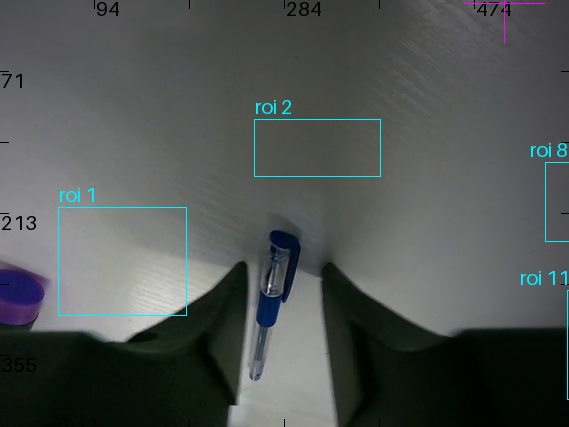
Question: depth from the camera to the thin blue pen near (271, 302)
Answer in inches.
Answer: 6.1

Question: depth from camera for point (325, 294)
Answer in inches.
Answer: 4.9

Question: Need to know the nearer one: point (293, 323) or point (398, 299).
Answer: point (398, 299)

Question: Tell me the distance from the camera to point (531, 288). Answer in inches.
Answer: 5.8

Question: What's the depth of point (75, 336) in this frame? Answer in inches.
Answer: 1.3

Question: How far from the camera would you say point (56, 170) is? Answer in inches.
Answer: 4.7

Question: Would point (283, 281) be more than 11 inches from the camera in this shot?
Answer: no

